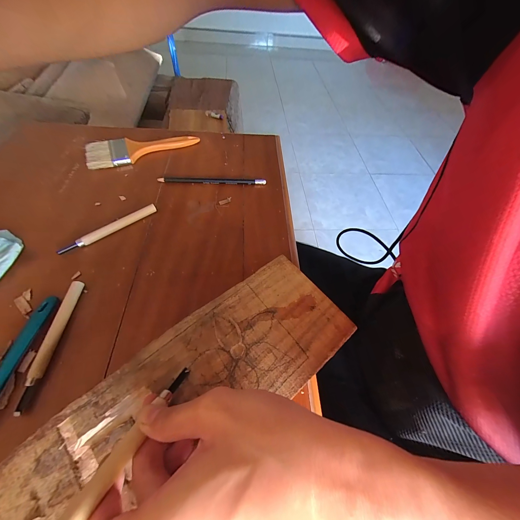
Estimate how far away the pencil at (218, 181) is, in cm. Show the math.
Edge pixels: (157, 180), (266, 182)
True span parallel to the image plane ≈ 18.0 cm
Span in the image = √((266 − 157)² + (182 − 180)²) = 109 px
Focal length ≈ 230 px
Distance = focal length × true span / span in the image = 230 × 18.0 / 109 = 38.0 cm
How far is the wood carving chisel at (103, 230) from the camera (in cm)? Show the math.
Edge pixels: (58, 254), (155, 207)
True span parallel to the image plane ≈ 14.9 cm
Span in the image = √((155 − 58)² + (254 − 207)²) = 108 px
Distance = focal length × true span / span in the image = 230 × 14.9 / 108 = 31.7 cm
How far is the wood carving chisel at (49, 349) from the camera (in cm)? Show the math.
Edge pixels: (78, 280), (16, 416)
True span parallel to the image plane ≈ 15.1 cm
Span in the image = √((78 − 16)² + (416 − 280)²) = 149 px
Distance = focal length × true span / span in the image = 230 × 15.1 / 149 = 23.3 cm
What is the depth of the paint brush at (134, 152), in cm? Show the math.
Edge pixels: (85, 157), (198, 142)
True span parallel to the image plane ≈ 20.4 cm
Span in the image = √((198 − 85)² + (157 − 142)²) = 114 px
Distance = focal length × true span / span in the image = 230 × 20.4 / 114 = 41.2 cm
